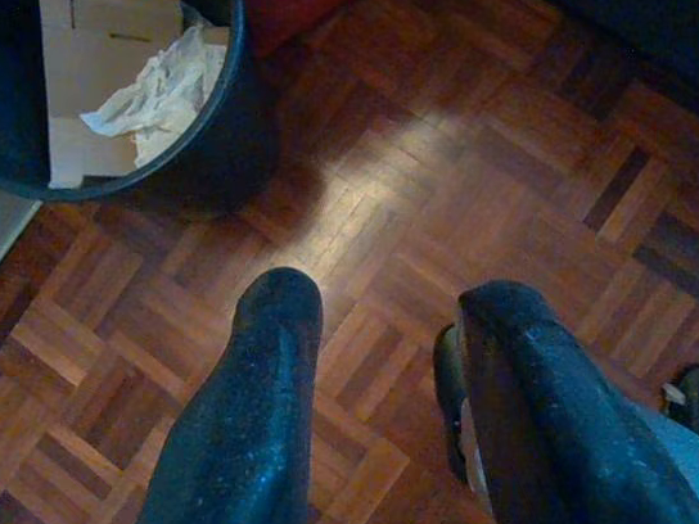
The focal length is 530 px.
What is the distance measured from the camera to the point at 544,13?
2.217 feet

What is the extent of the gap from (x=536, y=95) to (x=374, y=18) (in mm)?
237

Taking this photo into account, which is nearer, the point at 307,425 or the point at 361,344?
the point at 307,425

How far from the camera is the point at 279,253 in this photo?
2.215 ft

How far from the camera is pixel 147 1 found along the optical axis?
21.20 inches

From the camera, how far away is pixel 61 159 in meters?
0.513

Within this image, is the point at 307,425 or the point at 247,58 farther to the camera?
the point at 247,58

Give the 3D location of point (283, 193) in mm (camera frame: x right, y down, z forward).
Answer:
(-89, -90, 681)

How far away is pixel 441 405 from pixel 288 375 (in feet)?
1.982

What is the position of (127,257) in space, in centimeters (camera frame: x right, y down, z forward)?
(-30.0, -0.6, 69.1)

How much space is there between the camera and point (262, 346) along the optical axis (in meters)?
0.070

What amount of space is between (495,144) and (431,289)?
205 mm

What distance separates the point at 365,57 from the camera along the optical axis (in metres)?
0.688

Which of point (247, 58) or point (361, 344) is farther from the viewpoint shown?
point (361, 344)

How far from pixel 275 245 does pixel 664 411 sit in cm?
53.1

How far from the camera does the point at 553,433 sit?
60 mm

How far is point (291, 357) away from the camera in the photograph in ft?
0.228

